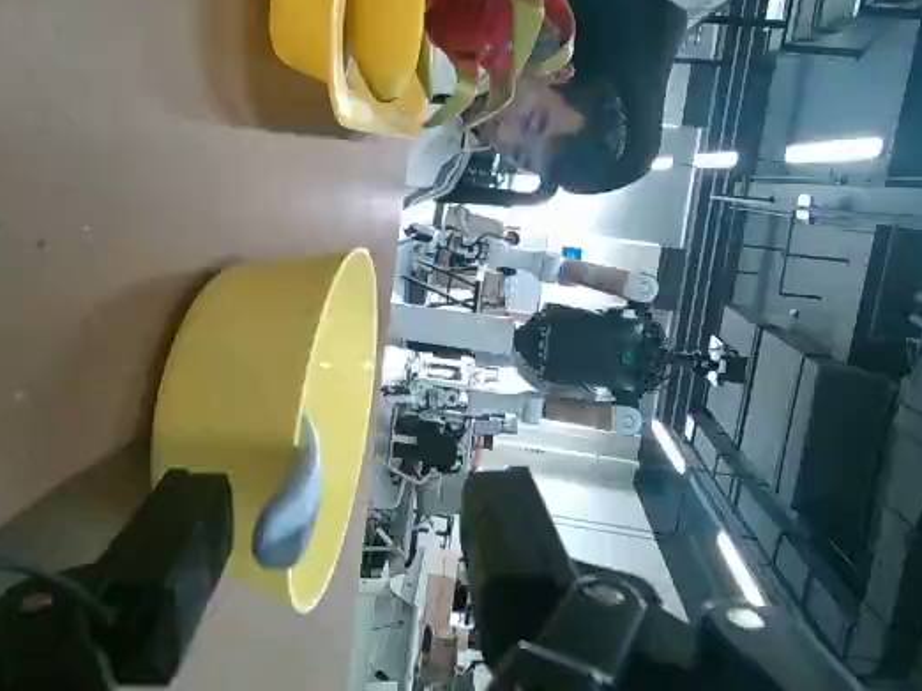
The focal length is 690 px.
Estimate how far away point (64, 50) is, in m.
0.140
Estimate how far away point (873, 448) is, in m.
4.588
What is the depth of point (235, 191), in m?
0.240
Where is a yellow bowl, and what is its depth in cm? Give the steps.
Pixel: (274, 341)
Edge pixels: (239, 576), (284, 260)
Span in the image = sqrt((284 - 239)^2 + (576 - 260)^2) = 319 px
True span ≈ 9.4 cm
Depth = focal length * true span / span in the image = 690 * 9.4 / 319 = 20.3 cm
